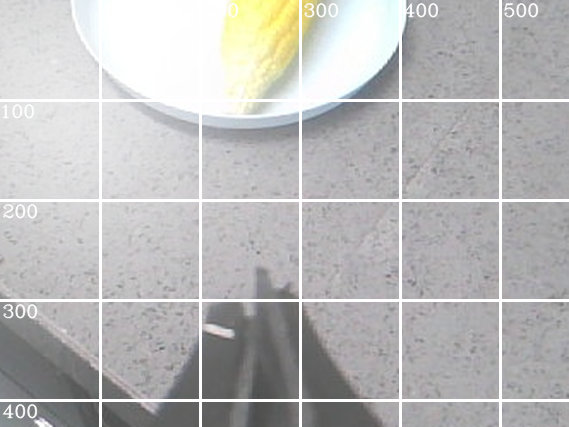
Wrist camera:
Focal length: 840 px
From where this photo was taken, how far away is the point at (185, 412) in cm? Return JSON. {"answer_cm": 8.5}
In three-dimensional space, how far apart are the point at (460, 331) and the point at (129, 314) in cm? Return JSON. {"answer_cm": 14.2}
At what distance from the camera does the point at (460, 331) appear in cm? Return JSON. {"answer_cm": 37.5}
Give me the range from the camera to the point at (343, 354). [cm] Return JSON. {"answer_cm": 36.4}
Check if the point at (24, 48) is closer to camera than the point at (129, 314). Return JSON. {"answer": false}
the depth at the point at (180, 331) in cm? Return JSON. {"answer_cm": 36.3}
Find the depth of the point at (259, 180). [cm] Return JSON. {"answer_cm": 41.1}
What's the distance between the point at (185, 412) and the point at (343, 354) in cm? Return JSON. {"answer_cm": 28.4}
